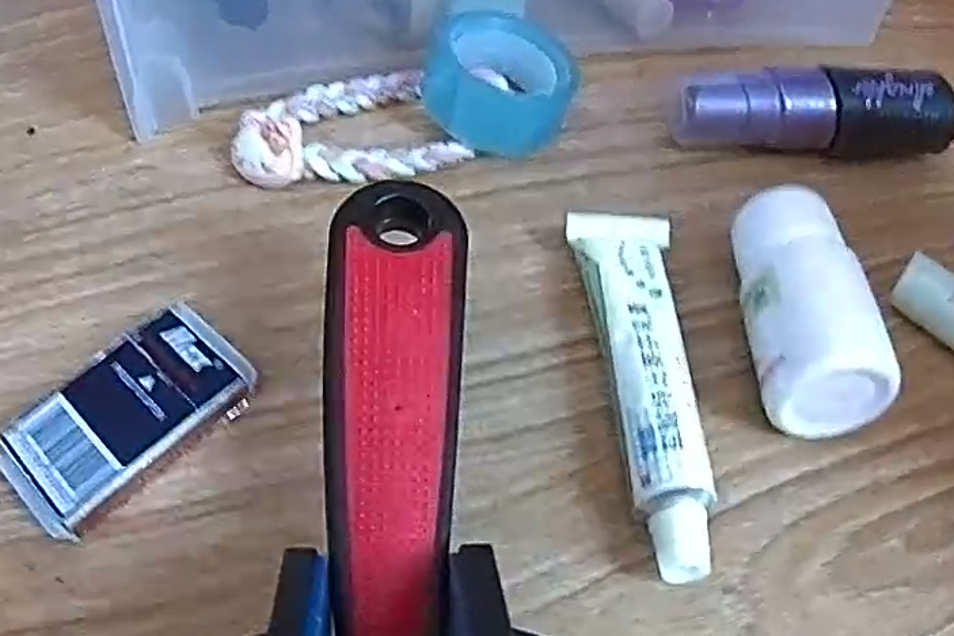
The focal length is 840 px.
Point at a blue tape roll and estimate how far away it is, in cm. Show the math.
Pixel: (501, 122)
Edges: (427, 53), (564, 112)
Apparent size = √((564 - 427)² + (112 - 53)²) = 149 px
Physical size ≈ 3.8 cm
Distance = focal length · physical size / apparent size = 840 · 3.8 / 149 = 21.4 cm
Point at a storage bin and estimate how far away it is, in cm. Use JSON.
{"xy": [200, 6], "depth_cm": 19.0}
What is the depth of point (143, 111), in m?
0.21
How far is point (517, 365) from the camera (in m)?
0.17
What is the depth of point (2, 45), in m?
0.25
